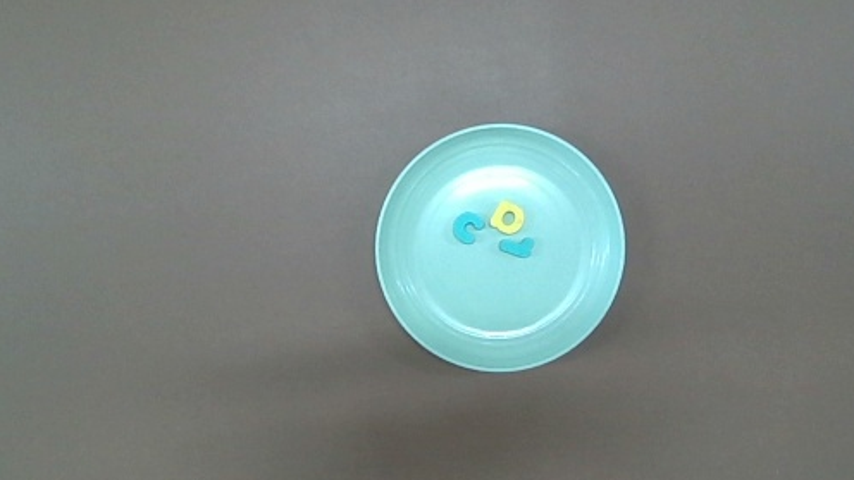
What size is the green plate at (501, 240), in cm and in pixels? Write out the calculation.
True size ≈ 19.8 cm
Edges: (376, 247), (624, 247)
Apparent size = 624 − 376 = 248 px
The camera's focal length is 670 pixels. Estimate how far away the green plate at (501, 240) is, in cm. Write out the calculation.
Distance from the camera = focal length × true size / apparent size = 670 × 19.8 / 248 = 53.5 cm
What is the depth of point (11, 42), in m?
0.543
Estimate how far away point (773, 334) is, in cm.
56.3
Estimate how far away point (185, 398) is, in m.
0.566
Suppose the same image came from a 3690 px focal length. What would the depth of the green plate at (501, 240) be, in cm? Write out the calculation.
Distance from the camera = focal length × true size / apparent size = 3690 × 19.8 / 248 = 294.6 cm
